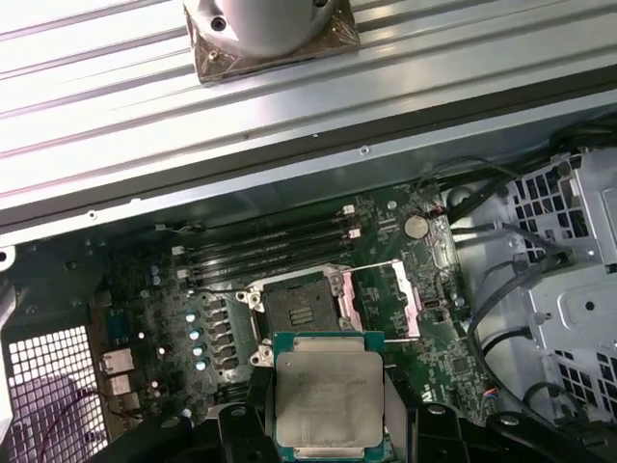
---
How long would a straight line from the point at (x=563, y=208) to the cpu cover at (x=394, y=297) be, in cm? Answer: The point at (x=563, y=208) and the cpu cover at (x=394, y=297) are 14.3 centimeters apart.
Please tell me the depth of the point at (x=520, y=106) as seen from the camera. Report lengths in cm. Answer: The distance from the camera to the point at (x=520, y=106) is 18.7 centimeters.
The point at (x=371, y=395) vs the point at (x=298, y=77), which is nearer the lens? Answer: Of the point at (x=298, y=77) and the point at (x=371, y=395), the one nearer the lens is the point at (x=371, y=395).
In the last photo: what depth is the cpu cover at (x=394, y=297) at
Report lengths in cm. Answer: From the look of it, the cpu cover at (x=394, y=297) is 32.8 centimeters from the camera.
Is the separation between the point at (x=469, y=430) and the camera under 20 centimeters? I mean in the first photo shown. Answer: Yes.
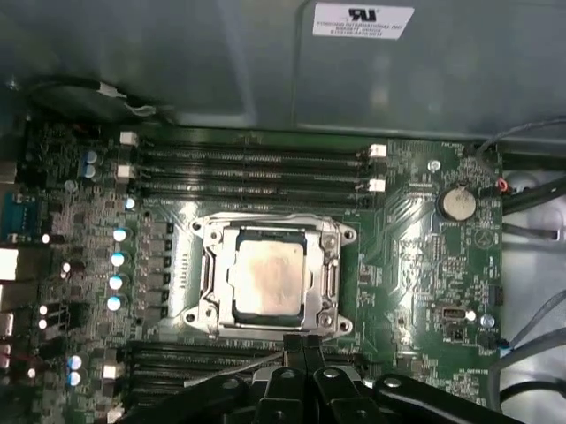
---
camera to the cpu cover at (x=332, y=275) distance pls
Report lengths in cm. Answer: The cpu cover at (x=332, y=275) lies at roughly 20.9 centimeters from the camera.
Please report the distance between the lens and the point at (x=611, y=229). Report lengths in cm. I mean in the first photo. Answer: The z-distance from the camera to the point at (x=611, y=229) is 24.9 centimeters.
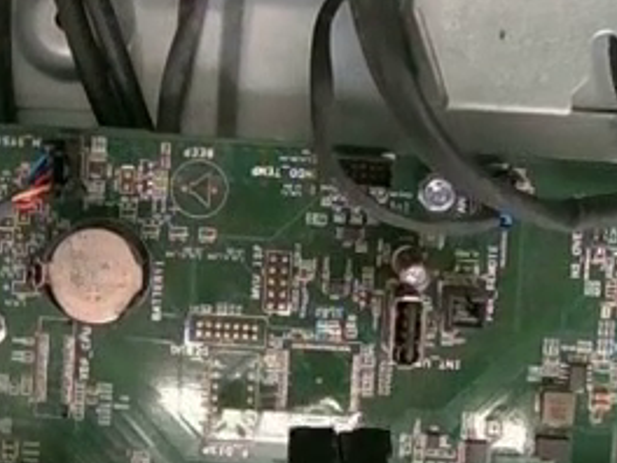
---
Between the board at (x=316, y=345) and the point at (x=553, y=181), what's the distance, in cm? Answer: The point at (x=553, y=181) lies at a distance from the board at (x=316, y=345) of about 6.1 centimeters.
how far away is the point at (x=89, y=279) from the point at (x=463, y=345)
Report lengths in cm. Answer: The point at (x=463, y=345) and the point at (x=89, y=279) sit about 8.0 centimeters from each other.
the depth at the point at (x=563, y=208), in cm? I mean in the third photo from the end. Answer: The depth of the point at (x=563, y=208) is 27.5 centimeters.
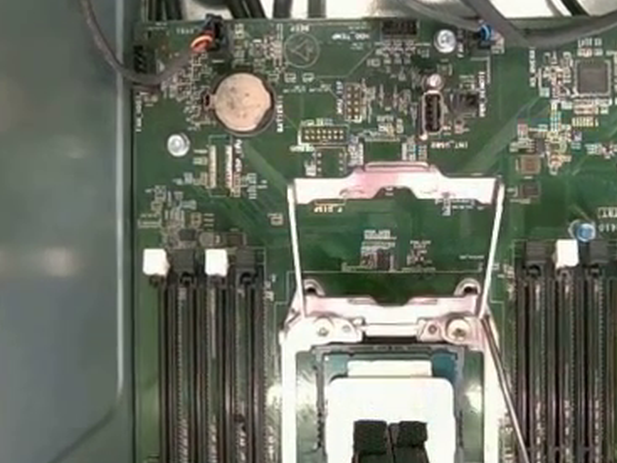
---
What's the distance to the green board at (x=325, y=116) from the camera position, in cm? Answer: Along the camera's viewing axis, the green board at (x=325, y=116) is 23.3 centimeters out.
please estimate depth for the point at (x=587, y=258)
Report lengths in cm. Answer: The camera is separated from the point at (x=587, y=258) by 21.6 centimeters.
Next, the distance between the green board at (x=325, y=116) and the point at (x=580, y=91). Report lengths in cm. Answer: Measured in 3D, the distance from the green board at (x=325, y=116) to the point at (x=580, y=91) is 9.0 centimeters.
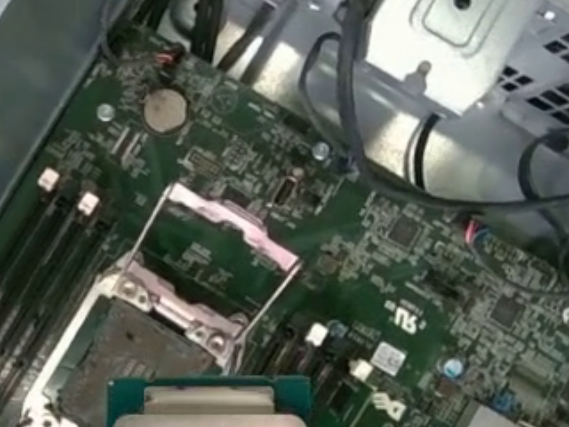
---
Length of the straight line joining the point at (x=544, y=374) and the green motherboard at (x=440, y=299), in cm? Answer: Going straight from the point at (x=544, y=374) to the green motherboard at (x=440, y=299) covers 5.8 centimeters.
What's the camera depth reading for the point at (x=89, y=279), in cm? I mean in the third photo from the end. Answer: The point at (x=89, y=279) appears at a camera distance of 19.5 centimeters.
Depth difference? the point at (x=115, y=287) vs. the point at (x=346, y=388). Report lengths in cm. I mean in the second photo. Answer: Relative to the camera, the point at (x=115, y=287) is deeper than the point at (x=346, y=388) by 10.2 centimeters.
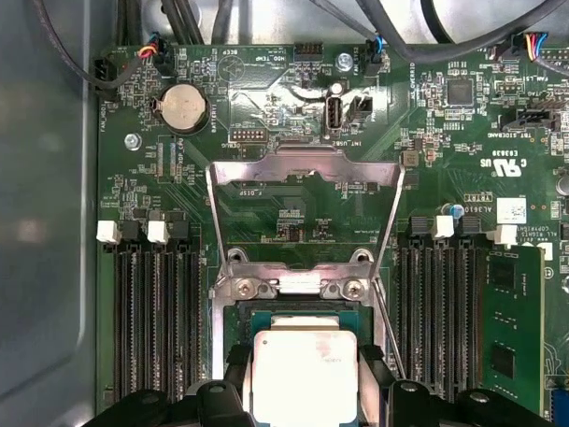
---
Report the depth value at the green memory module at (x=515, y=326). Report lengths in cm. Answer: The green memory module at (x=515, y=326) is at a depth of 13.8 centimeters.
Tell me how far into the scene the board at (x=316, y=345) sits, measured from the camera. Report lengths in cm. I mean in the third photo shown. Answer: The board at (x=316, y=345) sits 20.4 centimeters from the camera.
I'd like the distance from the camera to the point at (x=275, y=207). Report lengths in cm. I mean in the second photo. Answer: The estimated depth of the point at (x=275, y=207) from the camera is 21.7 centimeters.
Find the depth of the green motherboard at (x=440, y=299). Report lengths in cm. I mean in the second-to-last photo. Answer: The distance between the camera and the green motherboard at (x=440, y=299) comes out to 33.8 centimeters.
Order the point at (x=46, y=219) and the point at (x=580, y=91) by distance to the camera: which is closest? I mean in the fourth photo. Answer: Out of the point at (x=46, y=219) and the point at (x=580, y=91), closest to the camera is the point at (x=46, y=219).
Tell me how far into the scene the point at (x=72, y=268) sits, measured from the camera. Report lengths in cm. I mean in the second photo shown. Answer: The point at (x=72, y=268) lies at roughly 20.9 centimeters from the camera.
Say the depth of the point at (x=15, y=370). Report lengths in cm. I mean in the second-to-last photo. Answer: The estimated depth of the point at (x=15, y=370) from the camera is 30.2 centimeters.
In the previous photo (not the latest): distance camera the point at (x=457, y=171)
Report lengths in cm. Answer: The point at (x=457, y=171) has a depth from the camera of 35.5 centimeters.
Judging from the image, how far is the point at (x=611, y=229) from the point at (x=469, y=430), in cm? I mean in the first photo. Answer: Measured in 3D, the distance from the point at (x=611, y=229) to the point at (x=469, y=430) is 21.7 centimeters.
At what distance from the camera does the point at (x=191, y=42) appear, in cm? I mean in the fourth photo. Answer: The estimated depth of the point at (x=191, y=42) from the camera is 23.6 centimeters.
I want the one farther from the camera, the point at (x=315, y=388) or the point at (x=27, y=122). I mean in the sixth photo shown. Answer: Of the point at (x=315, y=388) and the point at (x=27, y=122), the camera is farther from the point at (x=315, y=388).
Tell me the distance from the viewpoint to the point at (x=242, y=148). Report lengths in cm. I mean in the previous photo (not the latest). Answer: The distance between the camera and the point at (x=242, y=148) comes out to 32.7 centimeters.
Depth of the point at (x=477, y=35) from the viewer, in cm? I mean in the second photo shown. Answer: From the look of it, the point at (x=477, y=35) is 11.6 centimeters from the camera.
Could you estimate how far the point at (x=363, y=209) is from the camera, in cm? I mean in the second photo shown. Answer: The picture puts the point at (x=363, y=209) at a depth of 21.8 centimeters.
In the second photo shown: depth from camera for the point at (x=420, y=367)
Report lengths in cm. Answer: The distance between the camera and the point at (x=420, y=367) comes out to 21.1 centimeters.
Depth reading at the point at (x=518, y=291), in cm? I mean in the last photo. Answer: The depth of the point at (x=518, y=291) is 13.7 centimeters.
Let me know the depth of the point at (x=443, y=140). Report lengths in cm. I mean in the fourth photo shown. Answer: The range from the camera to the point at (x=443, y=140) is 23.0 centimeters.
